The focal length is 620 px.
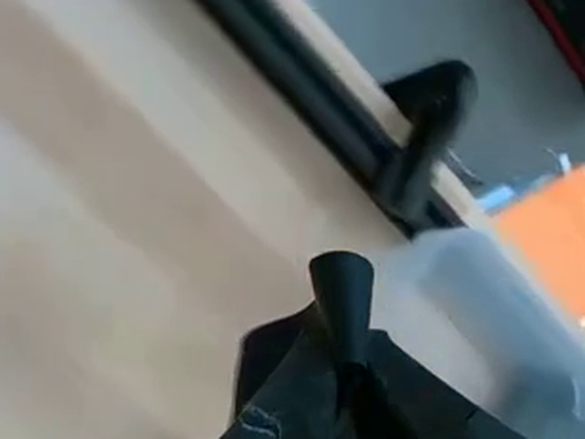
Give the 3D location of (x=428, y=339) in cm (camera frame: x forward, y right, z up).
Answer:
(29.0, 6.4, -5.7)

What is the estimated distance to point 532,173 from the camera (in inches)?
54.39

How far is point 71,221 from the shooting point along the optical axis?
0.246 m

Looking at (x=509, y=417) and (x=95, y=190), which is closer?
(x=95, y=190)

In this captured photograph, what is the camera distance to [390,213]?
0.979 ft

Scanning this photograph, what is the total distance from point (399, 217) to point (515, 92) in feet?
3.981

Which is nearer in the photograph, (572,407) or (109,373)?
(109,373)

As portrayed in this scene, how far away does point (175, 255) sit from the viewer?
261 millimetres

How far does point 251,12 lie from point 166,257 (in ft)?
0.360

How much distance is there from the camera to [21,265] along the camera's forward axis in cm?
23.7

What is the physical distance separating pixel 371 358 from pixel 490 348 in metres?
0.211

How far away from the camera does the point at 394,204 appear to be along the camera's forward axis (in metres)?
0.278

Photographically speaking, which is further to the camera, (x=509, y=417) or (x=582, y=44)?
(x=582, y=44)

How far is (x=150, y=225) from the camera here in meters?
0.258

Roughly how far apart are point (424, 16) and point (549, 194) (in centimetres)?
46.5

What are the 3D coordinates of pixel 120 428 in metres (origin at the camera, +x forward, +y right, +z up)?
(0.247, -0.070, -0.085)

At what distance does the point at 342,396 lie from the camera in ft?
0.301
